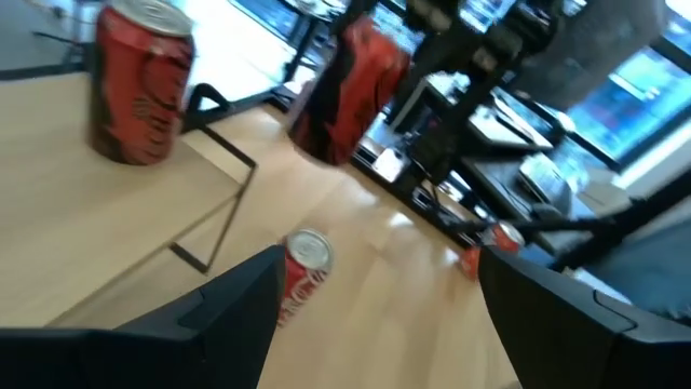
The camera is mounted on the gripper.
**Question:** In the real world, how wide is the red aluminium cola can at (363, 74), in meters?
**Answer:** 0.06m.

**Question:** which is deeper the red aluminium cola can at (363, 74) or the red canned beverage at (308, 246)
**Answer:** The red canned beverage.

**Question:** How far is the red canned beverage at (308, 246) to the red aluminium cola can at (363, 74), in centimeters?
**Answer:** 18cm.

